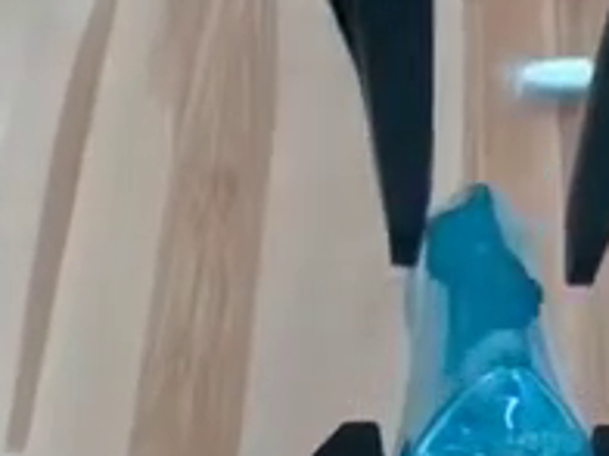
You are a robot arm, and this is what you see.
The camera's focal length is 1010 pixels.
the spot at column 321, row 221 z-depth: 17.6 inches.
the spot at column 107, row 283 distance to camera: 17.7 inches.
front-most of the spot at column 380, row 26, the spot at column 334, row 63: The spot at column 380, row 26.
the spot at column 355, row 215 z-depth: 17.6 inches.
estimated 3D distance, the spot at column 318, row 190 to the spot at column 380, row 26: 12.4 inches.
Euclidean distance the spot at column 321, row 221 to the spot at column 107, row 283: 3.9 inches.
